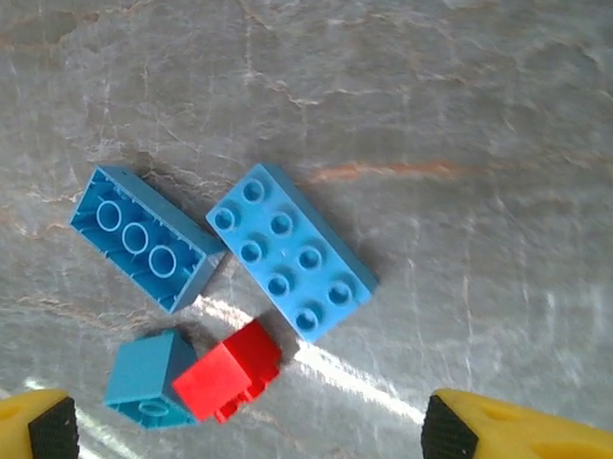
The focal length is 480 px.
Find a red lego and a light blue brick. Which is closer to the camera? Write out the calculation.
Red lego: at (237, 369), depth ≈ 17.5 cm
Light blue brick: at (148, 364), depth ≈ 20.4 cm
Comparison: 17.5 < 20.4
Closer to the camera: red lego
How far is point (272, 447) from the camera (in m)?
0.208
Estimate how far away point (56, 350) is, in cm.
25.4
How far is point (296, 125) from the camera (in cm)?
19.0
